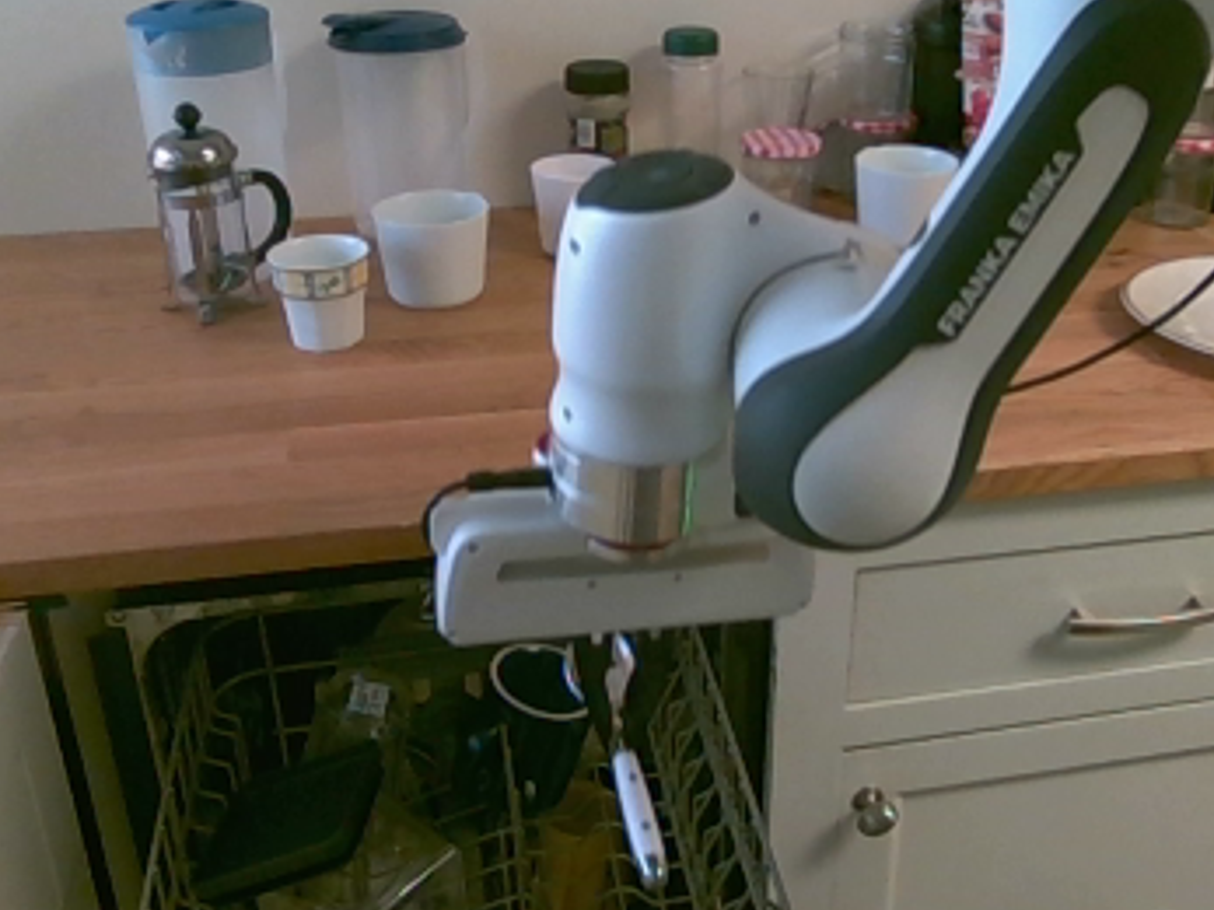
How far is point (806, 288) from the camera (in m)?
0.624
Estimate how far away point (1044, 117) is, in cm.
52.0
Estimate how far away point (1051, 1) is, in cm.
53.0
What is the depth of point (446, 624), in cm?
72.0
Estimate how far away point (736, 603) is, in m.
0.751
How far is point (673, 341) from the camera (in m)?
0.628
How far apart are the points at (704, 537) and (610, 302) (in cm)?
15.2
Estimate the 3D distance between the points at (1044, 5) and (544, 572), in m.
0.366
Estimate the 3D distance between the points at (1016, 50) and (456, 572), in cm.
36.6
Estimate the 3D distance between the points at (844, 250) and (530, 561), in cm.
22.4
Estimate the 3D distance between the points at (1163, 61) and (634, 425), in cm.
27.6
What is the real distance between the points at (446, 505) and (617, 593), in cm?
10.3
